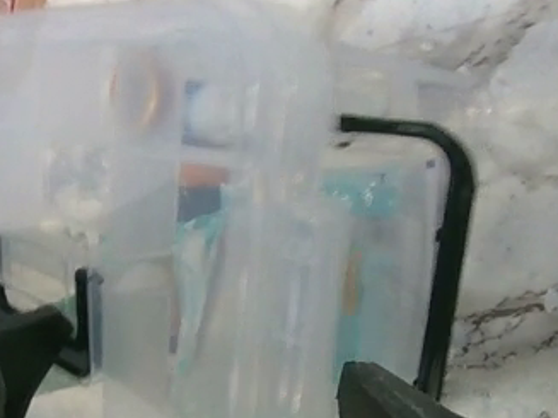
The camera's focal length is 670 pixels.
**Question:** What distance is there between the surface at (210,362) and the surface at (279,171)? In inches, please.
**Answer:** ~2.3 inches

**Question:** How far into the scene is the surface at (110,179), counting from the camera? In inches, please.
**Answer:** ~8.3 inches

**Question:** Where along the depth axis is the surface at (494,241), counting from the camera? In inches, please.
**Answer:** ~10.4 inches

**Question:** Need depth of the surface at (222,23) from the camera. In inches, please.
**Answer:** ~6.8 inches

**Question:** Depth check: which is nearer the camera, the surface at (279,171) or the surface at (174,336)?
**Answer:** the surface at (279,171)

**Question:** distance from camera to the surface at (210,362)? In inches, please.
**Answer:** ~7.2 inches

**Question:** camera to the surface at (75,249) distance pls
In inches, please.
**Answer:** ~8.7 inches

**Question:** How far apart are the surface at (174,336) and the surface at (75,249) in real space, point to point? In inches, please.
**Answer:** ~2.1 inches

